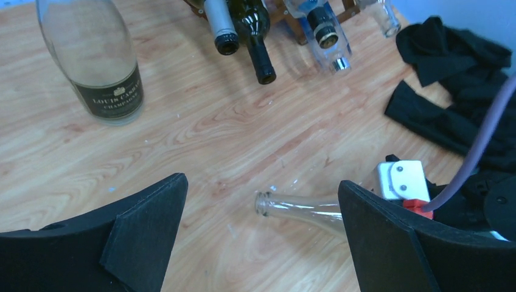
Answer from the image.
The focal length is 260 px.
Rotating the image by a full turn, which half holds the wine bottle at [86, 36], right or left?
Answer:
left
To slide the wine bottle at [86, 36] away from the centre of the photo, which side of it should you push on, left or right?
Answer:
right
